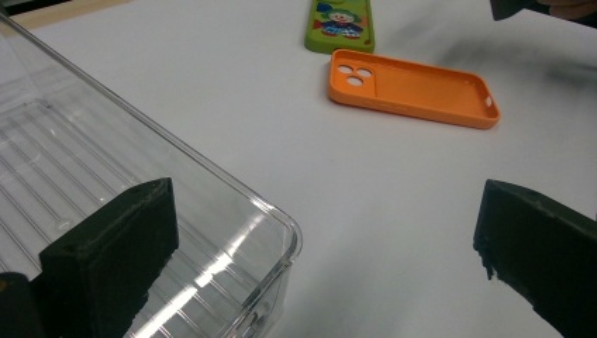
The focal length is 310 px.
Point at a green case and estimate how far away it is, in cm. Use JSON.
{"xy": [341, 19], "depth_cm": 36.0}
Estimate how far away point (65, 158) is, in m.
0.204
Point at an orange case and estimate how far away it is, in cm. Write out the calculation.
Pixel: (376, 82)
Opposite edges: (330, 73), (496, 105)
Span in the image = √((496 − 330)² + (105 − 73)²) = 169 px
Physical span ≈ 15.5 cm
Depth = focal length × physical span / span in the image = 310 × 15.5 / 169 = 28.4 cm
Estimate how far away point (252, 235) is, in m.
0.181
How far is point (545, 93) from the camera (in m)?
0.317
